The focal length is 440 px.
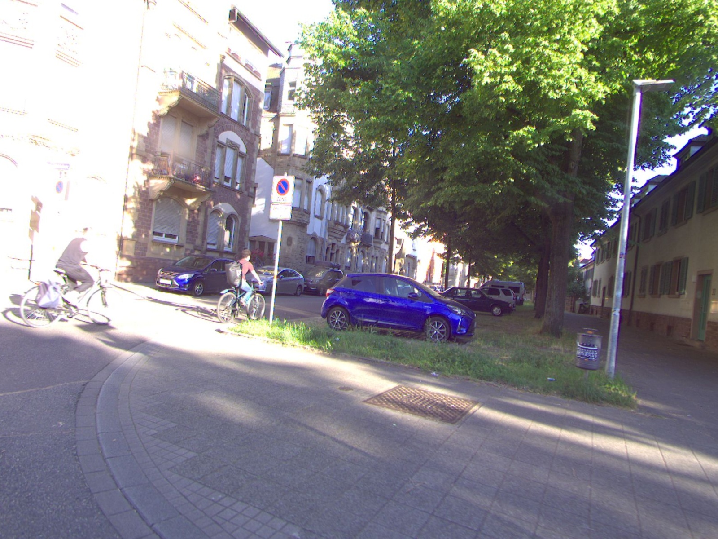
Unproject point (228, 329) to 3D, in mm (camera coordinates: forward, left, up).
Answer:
(9452, 2774, -1234)

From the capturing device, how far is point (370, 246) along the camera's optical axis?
149ft

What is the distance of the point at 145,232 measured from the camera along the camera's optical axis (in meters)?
19.5

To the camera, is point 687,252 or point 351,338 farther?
point 687,252

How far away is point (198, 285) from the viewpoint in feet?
57.9

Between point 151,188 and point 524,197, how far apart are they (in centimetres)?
1562

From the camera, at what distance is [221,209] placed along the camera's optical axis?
79.5ft

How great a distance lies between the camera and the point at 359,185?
16569mm

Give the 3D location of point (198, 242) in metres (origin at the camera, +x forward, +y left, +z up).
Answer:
(22.47, 8.05, 1.27)

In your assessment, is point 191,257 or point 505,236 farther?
point 505,236

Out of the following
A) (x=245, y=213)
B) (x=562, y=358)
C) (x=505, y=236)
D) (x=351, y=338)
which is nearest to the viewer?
(x=351, y=338)

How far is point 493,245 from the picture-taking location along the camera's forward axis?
32220 mm

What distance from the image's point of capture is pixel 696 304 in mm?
14997

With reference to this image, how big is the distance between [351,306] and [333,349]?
10.4ft

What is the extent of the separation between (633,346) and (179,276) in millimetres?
15857

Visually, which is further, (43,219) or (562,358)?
(43,219)

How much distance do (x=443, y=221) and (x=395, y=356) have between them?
32.9ft

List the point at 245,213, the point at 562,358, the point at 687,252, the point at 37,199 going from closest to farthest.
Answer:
1. the point at 562,358
2. the point at 37,199
3. the point at 687,252
4. the point at 245,213

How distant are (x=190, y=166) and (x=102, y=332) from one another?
45.5 ft

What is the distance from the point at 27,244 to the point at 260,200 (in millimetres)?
18232

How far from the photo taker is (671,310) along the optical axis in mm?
17618

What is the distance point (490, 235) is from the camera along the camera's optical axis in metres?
28.6

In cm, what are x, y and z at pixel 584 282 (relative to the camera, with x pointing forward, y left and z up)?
(6830, -3539, -202)
